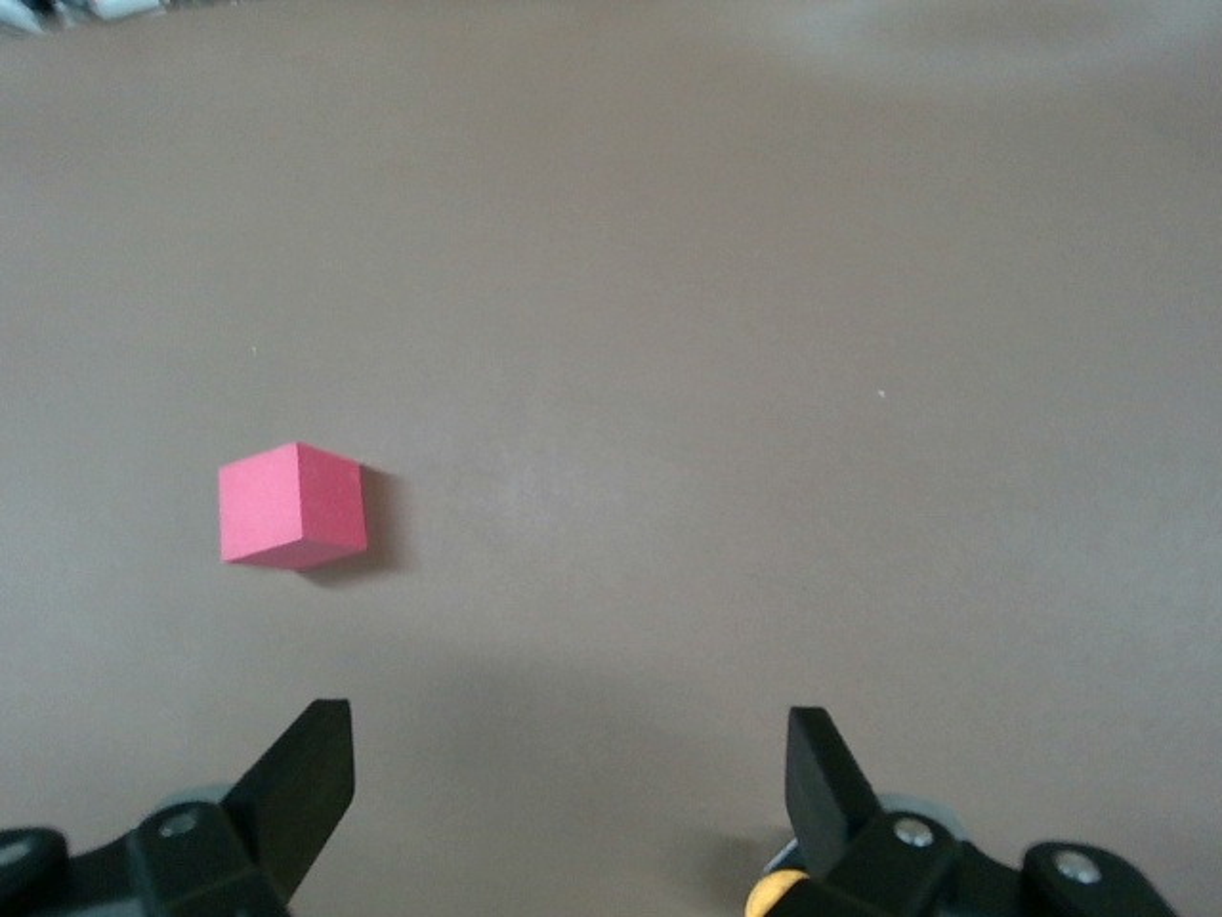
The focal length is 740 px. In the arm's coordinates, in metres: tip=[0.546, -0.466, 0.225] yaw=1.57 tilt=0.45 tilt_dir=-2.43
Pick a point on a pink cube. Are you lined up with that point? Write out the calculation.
Pink cube: at (291, 497)
Going straight down, the gripper lands at: (737, 692)
Gap right in the picture ≈ -0.237 m
Gap up in the picture ≈ 0.109 m
Picture right, in the arm's axes = (cos(yaw), sin(yaw)) = (cos(1.57), sin(1.57)) = (0.001, 1.000)
Picture up, in the arm's axes = (-sin(yaw), cos(yaw)) = (-1.000, 0.001)
Move = gap right · picture right + gap up · picture up = -0.237 · (0.001, 1.000) + 0.109 · (-1.000, 0.001) = (-0.109, -0.237) m
New position = tip + move = (0.546, -0.466) + (-0.109, -0.237) = (0.437, -0.703) m
Length of the move = √((-0.109)² + (-0.237)²) = 0.261 m
Lined up (within 0.02 m)? 0.261 ≥ 0.02, so no
